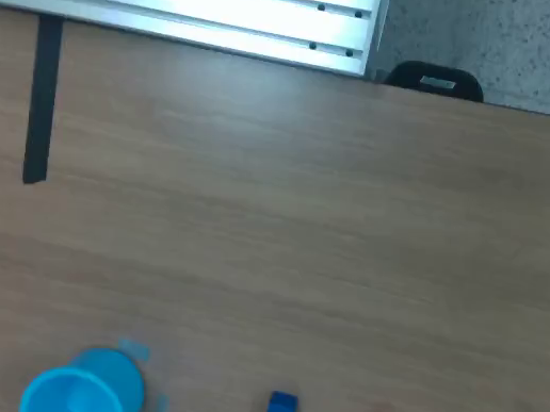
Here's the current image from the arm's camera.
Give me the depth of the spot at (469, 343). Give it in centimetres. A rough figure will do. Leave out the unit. 60
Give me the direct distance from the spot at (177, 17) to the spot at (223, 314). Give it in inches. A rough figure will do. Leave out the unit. 11
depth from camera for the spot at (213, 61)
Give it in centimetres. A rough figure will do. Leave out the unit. 59
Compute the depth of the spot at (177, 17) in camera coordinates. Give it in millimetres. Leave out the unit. 536
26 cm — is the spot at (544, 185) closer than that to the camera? No
